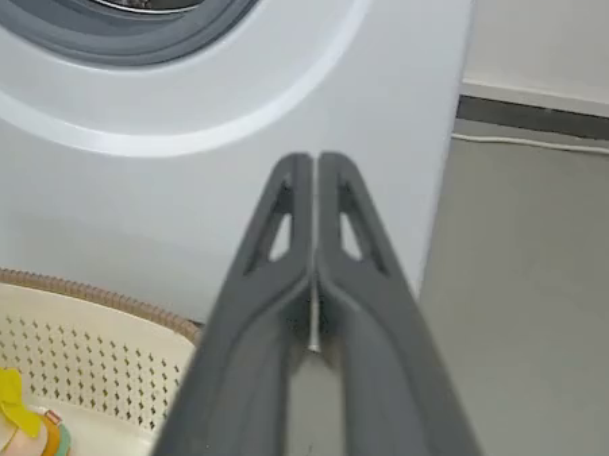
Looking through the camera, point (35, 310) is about 59 centimetres away.
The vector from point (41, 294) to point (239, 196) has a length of 19 centimetres.
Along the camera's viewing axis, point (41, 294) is 58 centimetres out.
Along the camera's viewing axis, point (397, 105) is 48 centimetres out.
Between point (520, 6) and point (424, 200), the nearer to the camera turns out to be point (424, 200).
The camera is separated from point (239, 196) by 57 centimetres.
